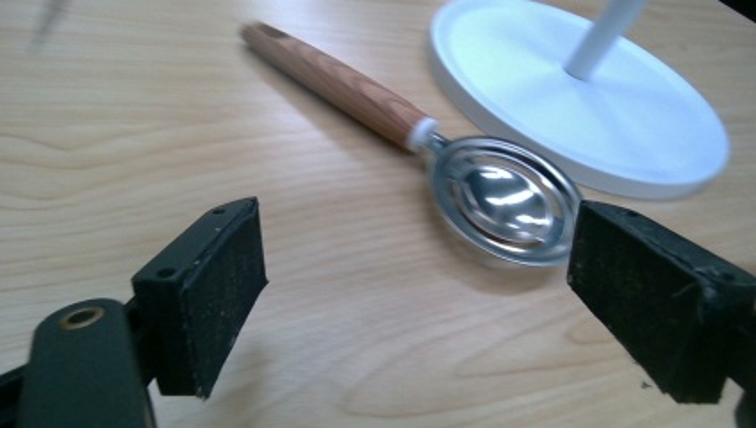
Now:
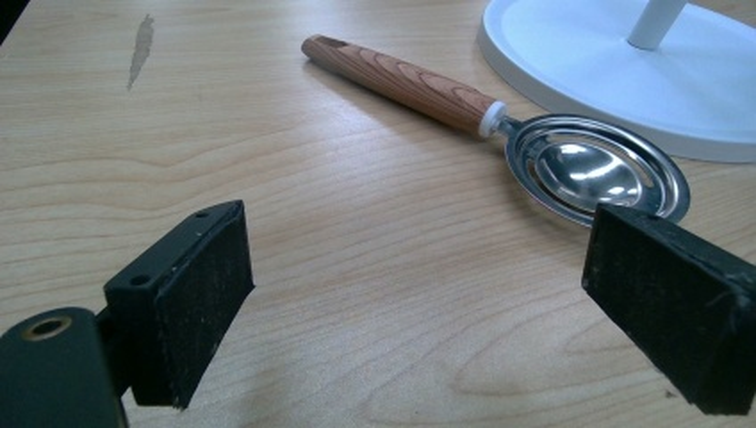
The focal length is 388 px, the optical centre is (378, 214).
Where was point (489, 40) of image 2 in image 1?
[434, 49]
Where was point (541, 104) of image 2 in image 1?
[474, 121]
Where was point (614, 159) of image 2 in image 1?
[531, 186]
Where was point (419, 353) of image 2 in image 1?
[313, 372]
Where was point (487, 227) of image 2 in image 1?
[401, 244]
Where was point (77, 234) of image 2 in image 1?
out of view
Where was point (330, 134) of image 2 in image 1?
[257, 132]
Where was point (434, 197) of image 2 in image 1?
[354, 209]
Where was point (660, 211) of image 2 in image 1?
[560, 243]
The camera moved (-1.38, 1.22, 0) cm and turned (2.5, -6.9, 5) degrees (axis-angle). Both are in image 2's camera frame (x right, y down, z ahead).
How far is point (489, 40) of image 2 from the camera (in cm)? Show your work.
Match in image 1: (434, 49)
Lens distortion: small
With the camera's turn undone = (434, 49) rotated by (-2.5, 6.9, -5) degrees = (467, 59)
Parallax in x = 467 - 489 = -22 px
Pixels from centre = 467 - 378 = 89 px
Depth = (focal length · move right - pixels from centre · move ahead) / parallax = (388 · (-1.38) - 89 · 0) / (-22) = (-535.44 - 0) / (-22) = -535.44 / (-22) = 24.3 cm
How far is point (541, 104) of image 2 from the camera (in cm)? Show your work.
Match in image 1: (474, 121)
Lens distortion: small
With the camera's turn undone = (474, 121) rotated by (-2.5, 6.9, -5) degrees = (516, 125)
Parallax in x = 516 - 541 = -25 px
Pixels from centre = 516 - 378 = 138 px
Depth = (focal length · move right - pixels from centre · move ahead) / parallax = (388 · (-1.38) - 138 · 0) / (-25) = (-535.44 - 0) / (-25) = -535.44 / (-25) = 21.4 cm
